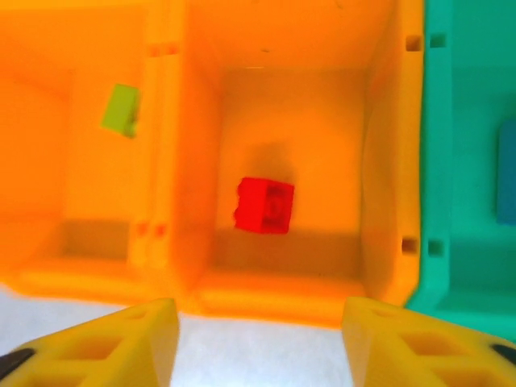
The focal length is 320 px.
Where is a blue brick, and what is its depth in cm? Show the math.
Position in the image: (507, 171)
Opposite edges: (505, 119), (505, 223)
Apparent size = 223 - 119 = 104 px
True size ≈ 6.5 cm
Distance from the camera = focal length * true size / apparent size = 320 * 6.5 / 104 = 20.0 cm
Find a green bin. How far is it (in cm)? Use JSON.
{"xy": [459, 161], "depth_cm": 20.1}
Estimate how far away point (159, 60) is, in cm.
15.4
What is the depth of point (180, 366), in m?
0.227
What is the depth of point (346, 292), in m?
0.178
